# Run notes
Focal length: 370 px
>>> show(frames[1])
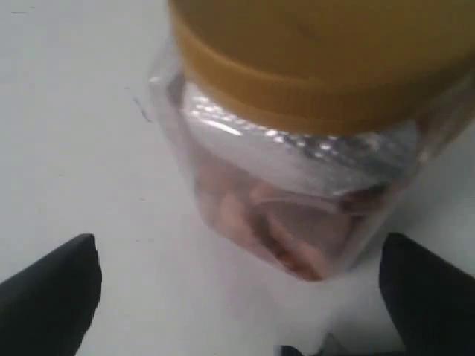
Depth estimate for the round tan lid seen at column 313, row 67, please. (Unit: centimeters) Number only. 7.3
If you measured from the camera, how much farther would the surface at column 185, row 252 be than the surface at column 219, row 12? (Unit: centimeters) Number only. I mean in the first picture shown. 13.6
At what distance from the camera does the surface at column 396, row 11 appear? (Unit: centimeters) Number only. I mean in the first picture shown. 7.8
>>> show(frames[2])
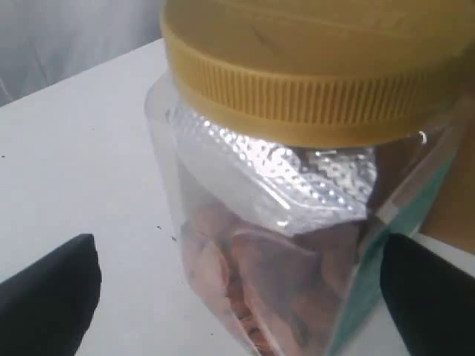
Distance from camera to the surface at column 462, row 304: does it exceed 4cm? Yes.
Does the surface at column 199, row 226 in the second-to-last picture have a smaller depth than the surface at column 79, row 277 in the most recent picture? No.
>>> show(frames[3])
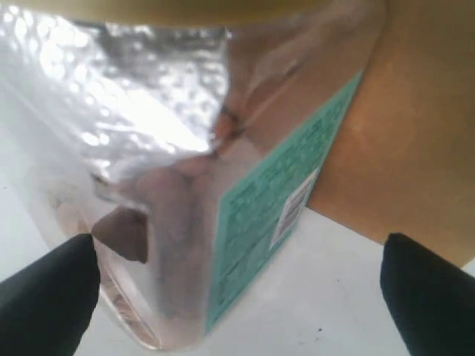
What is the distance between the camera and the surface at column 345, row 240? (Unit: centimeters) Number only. 19.7
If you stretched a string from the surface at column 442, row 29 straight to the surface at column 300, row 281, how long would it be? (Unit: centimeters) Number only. 12.3
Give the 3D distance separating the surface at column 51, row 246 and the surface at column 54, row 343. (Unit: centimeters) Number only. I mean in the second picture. 17.0
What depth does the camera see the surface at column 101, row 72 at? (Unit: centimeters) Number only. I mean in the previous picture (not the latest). 40.8
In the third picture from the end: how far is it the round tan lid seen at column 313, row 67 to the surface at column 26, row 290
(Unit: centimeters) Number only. 7.9
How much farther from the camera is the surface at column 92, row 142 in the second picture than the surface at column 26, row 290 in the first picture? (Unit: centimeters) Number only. 23.9
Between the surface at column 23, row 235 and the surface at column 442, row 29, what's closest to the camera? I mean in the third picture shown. surface at column 442, row 29
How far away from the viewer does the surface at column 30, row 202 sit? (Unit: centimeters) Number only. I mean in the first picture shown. 24.4
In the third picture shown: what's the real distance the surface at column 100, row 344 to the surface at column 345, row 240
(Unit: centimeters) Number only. 12.6
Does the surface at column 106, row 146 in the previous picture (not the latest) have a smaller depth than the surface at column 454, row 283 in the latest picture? No.
